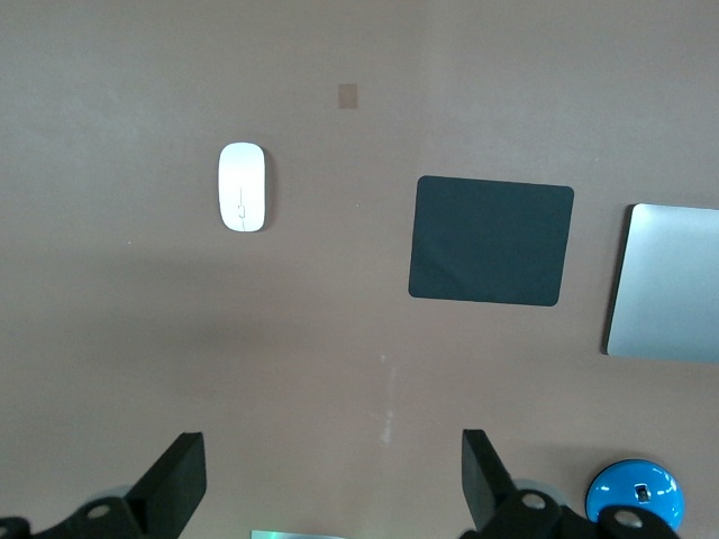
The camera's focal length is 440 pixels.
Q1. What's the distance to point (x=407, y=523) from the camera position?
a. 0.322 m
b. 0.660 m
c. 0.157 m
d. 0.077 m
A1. b

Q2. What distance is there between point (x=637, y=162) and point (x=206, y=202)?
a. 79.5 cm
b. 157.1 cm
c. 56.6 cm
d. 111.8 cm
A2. c

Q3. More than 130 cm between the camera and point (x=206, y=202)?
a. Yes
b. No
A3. b

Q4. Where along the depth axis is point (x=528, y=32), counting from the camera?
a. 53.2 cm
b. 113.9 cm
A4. a

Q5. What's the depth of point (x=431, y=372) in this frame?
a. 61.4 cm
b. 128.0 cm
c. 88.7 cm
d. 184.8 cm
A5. a

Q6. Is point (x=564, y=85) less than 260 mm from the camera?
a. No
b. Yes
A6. a

